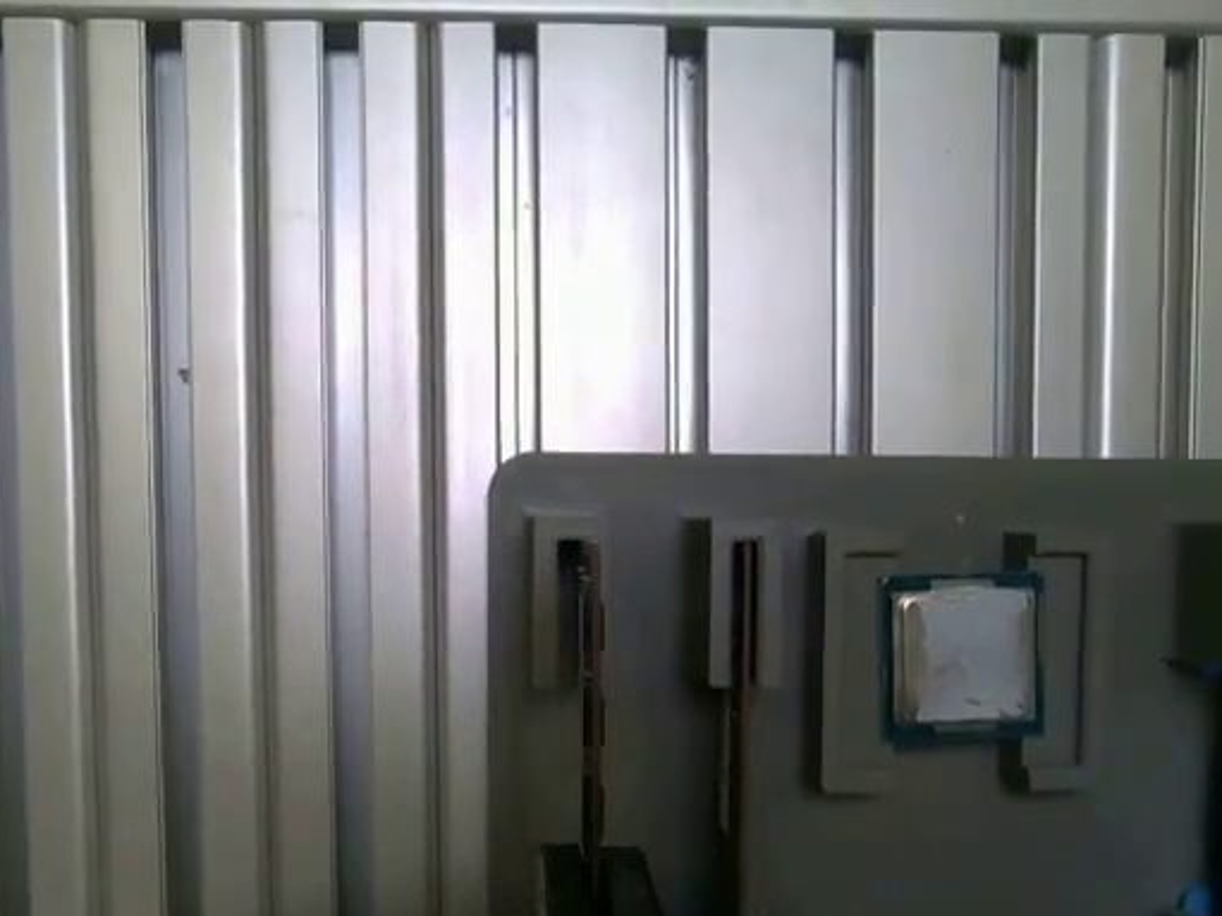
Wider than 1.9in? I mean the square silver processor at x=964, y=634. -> no
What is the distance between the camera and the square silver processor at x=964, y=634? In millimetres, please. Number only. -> 204
